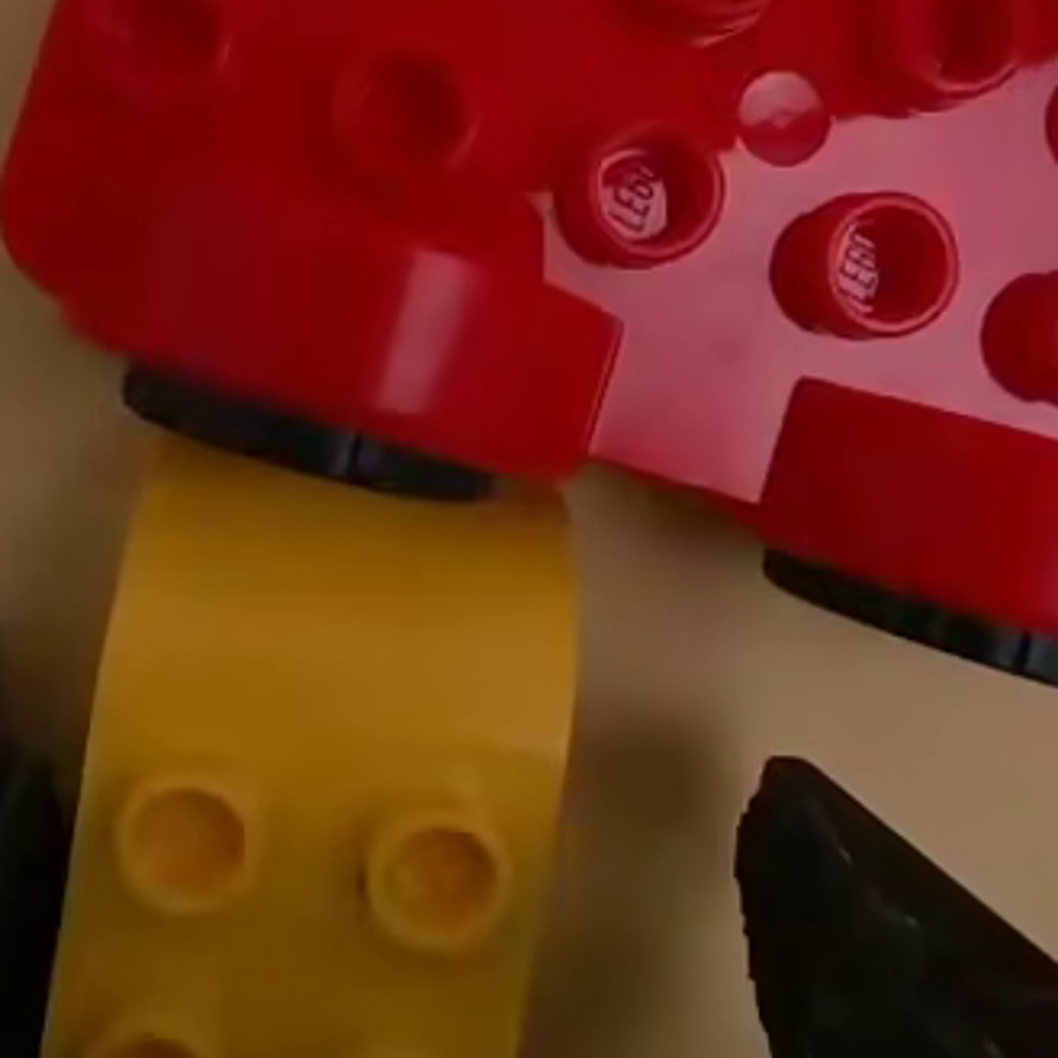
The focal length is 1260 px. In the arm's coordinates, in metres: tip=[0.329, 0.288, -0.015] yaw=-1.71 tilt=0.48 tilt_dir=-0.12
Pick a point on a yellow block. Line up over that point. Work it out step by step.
Yellow block: at (297, 831)
Going straight down, the gripper lands at: (394, 831)
Gap right in the image ~ -0.007 m
Gap up in the image ~ 0.005 m
Image right, in the arm's axes = (cos(yaw), sin(yaw)) = (cos(-1.71), sin(-1.71)) = (-0.139, -0.990)
Image up, in the arm's axes = (-sin(yaw), cos(yaw)) = (0.990, -0.139)
Move = gap right * image right + gap up * image up = -0.007 * (-0.139, -0.990) + 0.005 * (0.990, -0.139) = (0.006, 0.006) m
Goal = tip + move = (0.329, 0.288) + (0.006, 0.006) = (0.335, 0.294) m
Distance to move = sqrt(0.006**2 + 0.006**2) = 0.008 m
Lined up to begin with (within 0.02 m)? 0.008 < 0.02, so yes
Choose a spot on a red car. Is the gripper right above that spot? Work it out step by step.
Red car: at (779, 120)
Going straight down, the gripper lands at: (394, 831)
Gap right in the image ~ 0.025 m
Gap up in the image ~ 0.050 m
Image right, in the arm's axes = (cos(yaw), sin(yaw)) = (cos(-1.71), sin(-1.71)) = (-0.139, -0.990)
Image up, in the arm's axes = (-sin(yaw), cos(yaw)) = (0.990, -0.139)
Move = gap right * image right + gap up * image up = 0.025 * (-0.139, -0.990) + 0.050 * (0.990, -0.139) = (0.046, -0.032) m
Goal = tip + move = (0.329, 0.288) + (0.046, -0.032) = (0.375, 0.256) m
Distance to move = sqrt(0.046**2 + (-0.032)**2) = 0.056 m
Lined up (within 0.02 m)? 0.056 >= 0.02, so no
